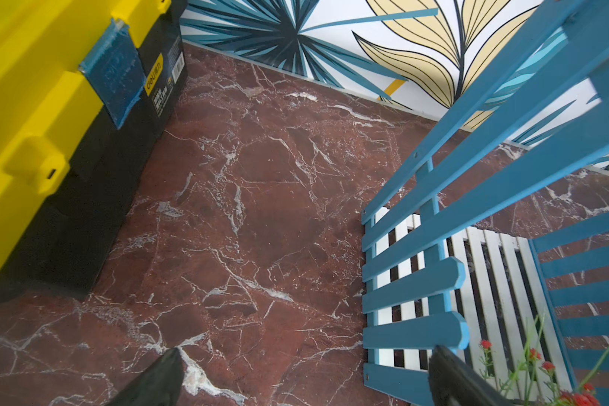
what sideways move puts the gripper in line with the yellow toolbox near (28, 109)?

left 17.4 cm

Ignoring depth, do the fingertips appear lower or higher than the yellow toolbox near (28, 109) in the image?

lower

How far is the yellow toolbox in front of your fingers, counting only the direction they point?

10.5 cm

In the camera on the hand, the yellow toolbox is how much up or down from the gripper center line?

up 7.2 cm

